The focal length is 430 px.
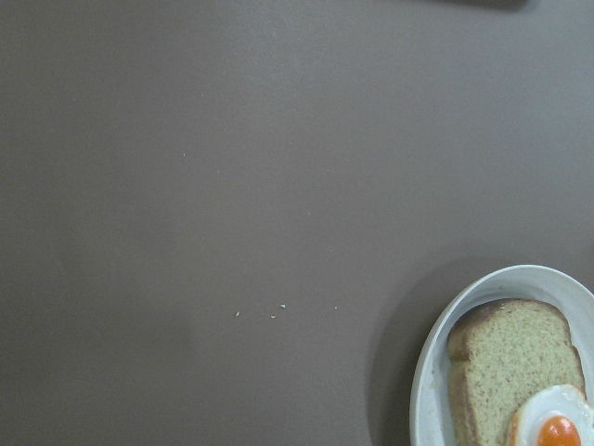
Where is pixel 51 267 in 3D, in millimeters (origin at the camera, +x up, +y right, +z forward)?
(-21, -125, 219)

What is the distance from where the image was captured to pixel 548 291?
1.043ft

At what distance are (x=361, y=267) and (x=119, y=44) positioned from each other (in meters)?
0.20

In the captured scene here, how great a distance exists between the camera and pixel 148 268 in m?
0.24

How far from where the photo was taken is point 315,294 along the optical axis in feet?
0.88

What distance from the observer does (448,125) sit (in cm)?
32.8

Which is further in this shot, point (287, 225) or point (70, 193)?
point (287, 225)

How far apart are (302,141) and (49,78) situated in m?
0.15

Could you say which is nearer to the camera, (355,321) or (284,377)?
(284,377)

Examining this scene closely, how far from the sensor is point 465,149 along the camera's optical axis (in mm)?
331

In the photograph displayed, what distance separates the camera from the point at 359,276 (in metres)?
0.28

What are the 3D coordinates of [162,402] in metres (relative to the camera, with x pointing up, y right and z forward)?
(-0.094, -0.071, 0.227)

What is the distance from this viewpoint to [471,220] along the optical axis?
323 mm

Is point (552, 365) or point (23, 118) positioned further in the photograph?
point (552, 365)

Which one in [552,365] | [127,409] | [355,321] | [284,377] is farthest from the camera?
[552,365]

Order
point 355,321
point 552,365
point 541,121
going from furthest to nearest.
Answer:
point 541,121
point 552,365
point 355,321

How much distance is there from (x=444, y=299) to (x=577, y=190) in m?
0.17

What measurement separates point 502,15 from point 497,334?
0.27 metres

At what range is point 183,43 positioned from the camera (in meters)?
0.26

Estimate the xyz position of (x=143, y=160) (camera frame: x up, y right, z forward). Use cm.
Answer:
(3.6, -8.7, 24.4)

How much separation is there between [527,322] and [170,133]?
0.27 m

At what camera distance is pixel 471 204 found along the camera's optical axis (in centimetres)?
32.5

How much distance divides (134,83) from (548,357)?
323 millimetres
